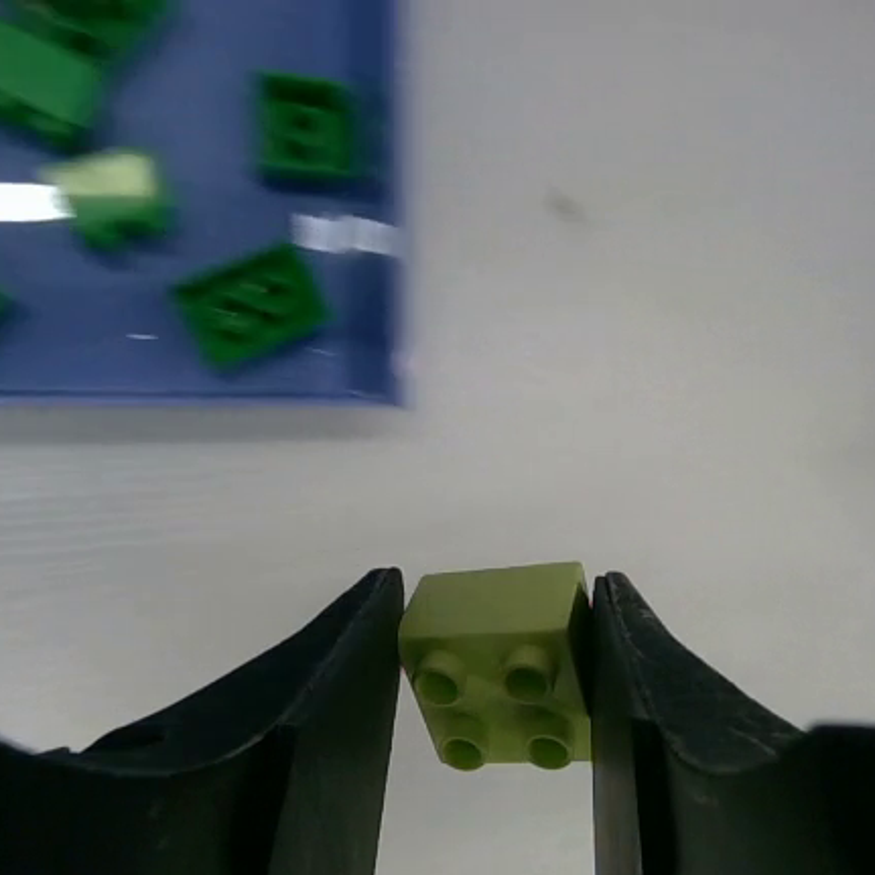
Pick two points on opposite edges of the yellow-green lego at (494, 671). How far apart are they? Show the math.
True span ≈ 3.4 cm
Opposite edges: (491, 569), (497, 764)
Apparent span = √((497 - 491)² + (764 - 569)²) = 195 px
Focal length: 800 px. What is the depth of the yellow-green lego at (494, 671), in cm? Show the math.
Depth = focal length · true span / apparent span = 800 · 3.4 / 195 = 13.9 cm
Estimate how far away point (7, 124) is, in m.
0.258
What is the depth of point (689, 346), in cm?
38.6
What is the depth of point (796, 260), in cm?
40.6
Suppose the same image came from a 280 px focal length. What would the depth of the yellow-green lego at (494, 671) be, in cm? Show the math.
Depth = focal length · true span / apparent span = 280 · 3.4 / 195 = 4.9 cm
